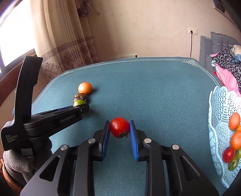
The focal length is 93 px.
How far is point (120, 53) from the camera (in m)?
1.254
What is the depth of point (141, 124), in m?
0.163
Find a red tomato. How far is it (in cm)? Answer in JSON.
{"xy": [119, 126], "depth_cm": 10.8}
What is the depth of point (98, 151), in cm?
6.7
